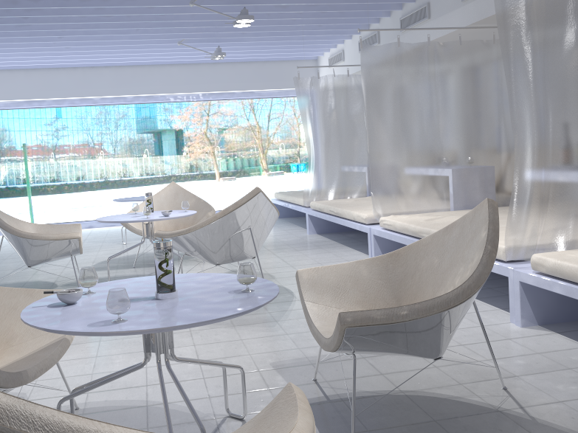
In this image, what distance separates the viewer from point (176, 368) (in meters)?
3.10

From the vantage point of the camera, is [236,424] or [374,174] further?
[374,174]

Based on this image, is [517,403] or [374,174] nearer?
[517,403]

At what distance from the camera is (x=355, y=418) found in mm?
2416

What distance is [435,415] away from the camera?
2.40 metres

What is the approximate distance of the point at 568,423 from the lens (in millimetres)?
2282

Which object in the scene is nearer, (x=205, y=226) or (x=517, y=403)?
(x=517, y=403)

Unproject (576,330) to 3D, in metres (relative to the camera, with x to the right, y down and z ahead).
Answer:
(1.45, 0.57, 3.35)

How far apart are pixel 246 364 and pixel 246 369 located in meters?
0.08

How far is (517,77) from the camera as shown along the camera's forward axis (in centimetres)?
342

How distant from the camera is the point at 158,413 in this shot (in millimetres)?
2567

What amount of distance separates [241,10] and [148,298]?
4504 millimetres

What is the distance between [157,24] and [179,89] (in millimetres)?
2885

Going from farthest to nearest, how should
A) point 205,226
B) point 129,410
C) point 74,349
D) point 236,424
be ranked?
point 205,226
point 74,349
point 129,410
point 236,424

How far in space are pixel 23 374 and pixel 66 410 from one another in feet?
1.79

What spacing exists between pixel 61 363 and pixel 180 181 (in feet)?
28.9

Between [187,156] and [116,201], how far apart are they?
4.24 m

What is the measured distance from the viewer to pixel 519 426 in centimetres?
228

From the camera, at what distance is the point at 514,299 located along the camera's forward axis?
3501 mm

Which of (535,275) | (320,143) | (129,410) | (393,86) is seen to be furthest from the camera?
(320,143)

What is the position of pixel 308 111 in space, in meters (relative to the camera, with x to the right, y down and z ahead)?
(0.23, -1.24, 7.66)

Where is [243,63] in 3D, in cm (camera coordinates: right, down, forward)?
(-72, -242, 1025)

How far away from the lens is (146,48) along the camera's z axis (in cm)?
853
